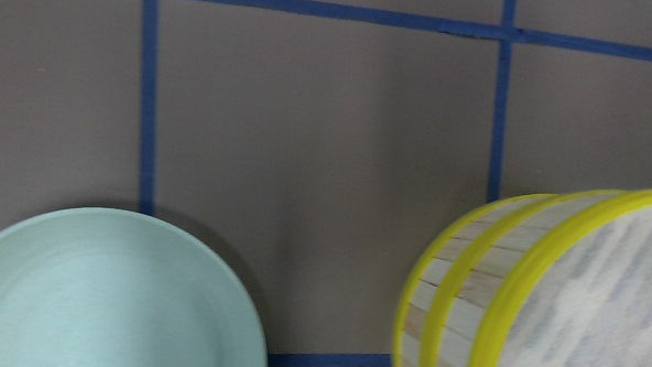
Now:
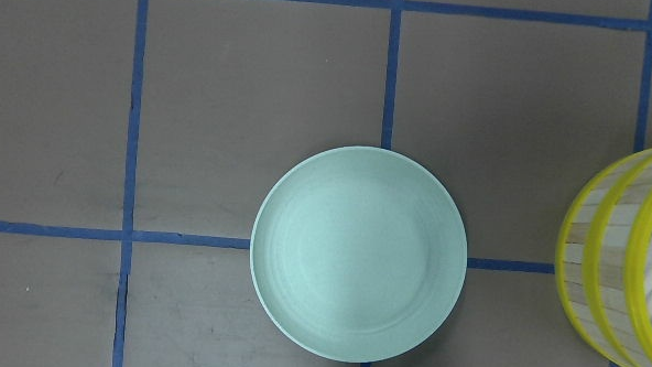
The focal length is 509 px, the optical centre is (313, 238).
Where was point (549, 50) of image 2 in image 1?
[376, 61]
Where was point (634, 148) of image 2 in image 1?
[488, 195]
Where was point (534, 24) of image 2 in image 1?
[355, 25]
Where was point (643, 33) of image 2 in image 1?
[496, 43]
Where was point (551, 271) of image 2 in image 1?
[386, 364]
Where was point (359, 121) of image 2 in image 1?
[104, 164]
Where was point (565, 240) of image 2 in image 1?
[401, 326]
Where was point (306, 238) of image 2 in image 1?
[28, 343]
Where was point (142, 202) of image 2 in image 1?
out of view
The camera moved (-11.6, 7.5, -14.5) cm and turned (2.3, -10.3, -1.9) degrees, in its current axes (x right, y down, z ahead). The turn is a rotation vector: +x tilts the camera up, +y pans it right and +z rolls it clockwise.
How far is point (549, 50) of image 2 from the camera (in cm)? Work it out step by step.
Same point in image 1: (376, 61)
Lens distortion: small
Without the rotation = (376, 61) rotated by (-2.3, 10.3, 1.9) degrees = (476, 81)
Disparity in x = 476 - 549 = -73 px
Pixels from centre = 476 - 313 = 163 px
Depth = (focal length * move right - pixels from centre * move ahead) / disparity = (509 * (-11.6) - 163 * (-14.5)) / (-73) = (-5904.4 - (-2363.5)) / (-73) = -3540.9 / (-73) = 48.5 cm
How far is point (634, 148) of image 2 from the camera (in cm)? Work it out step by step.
Same point in image 1: (488, 195)
Lens distortion: small
Without the rotation = (488, 195) rotated by (-2.3, 10.3, 1.9) degrees = (599, 221)
Disparity in y = 221 - 148 = 73 px
Pixels from centre = 221 - 238 = -17 px
Depth = (focal length * move down - pixels from centre * move ahead) / disparity = (509 * 7.5 - (-17) * (-14.5)) / 73 = (3817.5 - 246.5) / 73 = 3571 / 73 = 48.9 cm
